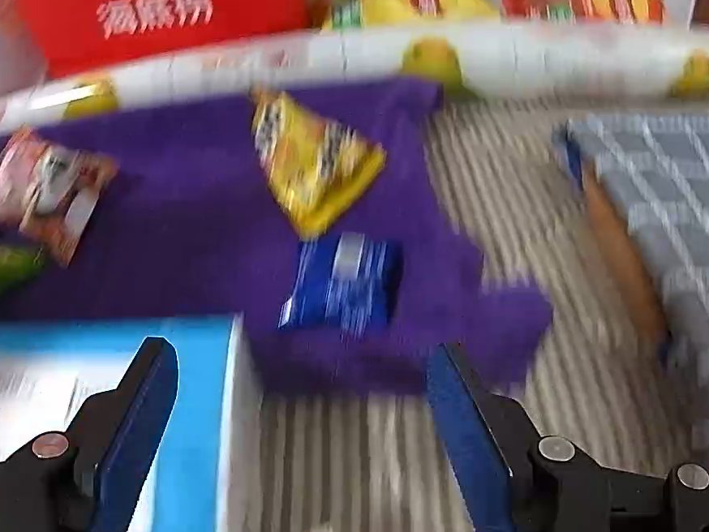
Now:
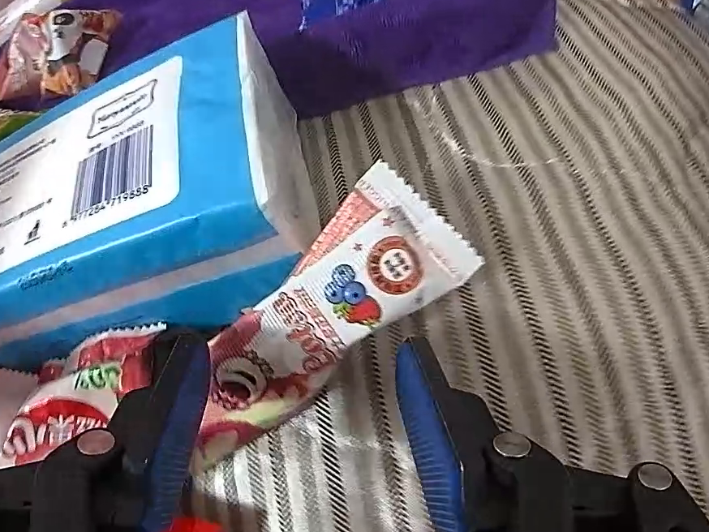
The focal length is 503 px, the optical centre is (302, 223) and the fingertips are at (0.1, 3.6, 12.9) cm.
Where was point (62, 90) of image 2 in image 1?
[40, 240]
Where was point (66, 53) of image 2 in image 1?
[53, 207]
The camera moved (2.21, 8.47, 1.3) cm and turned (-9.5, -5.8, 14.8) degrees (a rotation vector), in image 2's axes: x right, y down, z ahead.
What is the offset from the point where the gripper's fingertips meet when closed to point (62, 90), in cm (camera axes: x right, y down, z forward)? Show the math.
In image 1: (40, 240)
Lens distortion: too large to triangulate
Estimated depth ≈ 28.5 cm
Right of the camera ≈ -15.3 cm
Down from the camera ≈ -8.4 cm
Offset = (right, down, depth) − fingertips = (-15.3, -8.4, 28.5) − (0.1, 3.6, 12.9) = (-15.4, -12.0, 15.6) cm
Between the fingers? no
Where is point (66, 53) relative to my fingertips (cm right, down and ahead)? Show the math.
In image 1: (53, 207)
Lens distortion: too large to triangulate
Estimated depth ≈ 27.9 cm
Right of the camera ≈ -14.9 cm
Down from the camera ≈ -10.7 cm
Offset = (right, down, depth) − fingertips = (-14.9, -10.7, 27.9) − (0.1, 3.6, 12.9) = (-15.0, -14.3, 15.0) cm
Between the fingers? no
